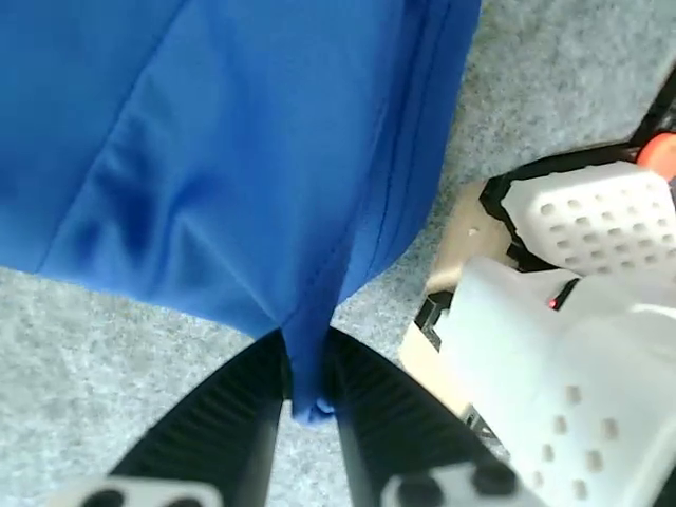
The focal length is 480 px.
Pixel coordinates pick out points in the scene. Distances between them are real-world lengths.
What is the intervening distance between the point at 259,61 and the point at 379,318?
9.9 cm

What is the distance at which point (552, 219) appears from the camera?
167 mm

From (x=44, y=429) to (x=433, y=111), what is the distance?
169 mm

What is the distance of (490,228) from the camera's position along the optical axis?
0.19 metres

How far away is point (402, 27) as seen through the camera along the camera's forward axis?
13.1 cm

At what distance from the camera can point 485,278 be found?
6.33 inches

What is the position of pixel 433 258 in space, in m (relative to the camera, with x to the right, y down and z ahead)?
(0.036, 0.001, 0.176)

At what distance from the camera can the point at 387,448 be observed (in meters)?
0.09

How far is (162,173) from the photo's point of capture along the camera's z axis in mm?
143

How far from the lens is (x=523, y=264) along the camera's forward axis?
0.625 ft

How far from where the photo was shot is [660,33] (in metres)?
0.17

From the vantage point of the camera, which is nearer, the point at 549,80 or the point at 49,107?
the point at 49,107

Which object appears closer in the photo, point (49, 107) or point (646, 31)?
point (49, 107)

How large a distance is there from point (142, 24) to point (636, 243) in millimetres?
181

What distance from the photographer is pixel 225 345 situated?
0.559 ft

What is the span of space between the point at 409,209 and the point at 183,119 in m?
0.07

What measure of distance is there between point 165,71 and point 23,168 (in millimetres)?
47

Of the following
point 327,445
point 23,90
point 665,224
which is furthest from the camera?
point 327,445

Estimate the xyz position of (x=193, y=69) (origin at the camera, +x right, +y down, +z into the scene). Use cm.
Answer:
(-3.9, -5.1, 13.2)

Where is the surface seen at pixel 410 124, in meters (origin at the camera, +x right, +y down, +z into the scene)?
(0.023, -0.040, 0.146)

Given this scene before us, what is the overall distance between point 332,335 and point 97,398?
9.3cm

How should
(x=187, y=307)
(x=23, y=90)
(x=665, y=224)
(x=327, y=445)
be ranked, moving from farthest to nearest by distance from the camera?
(x=327, y=445)
(x=665, y=224)
(x=187, y=307)
(x=23, y=90)

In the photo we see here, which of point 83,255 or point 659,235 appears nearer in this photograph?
point 83,255
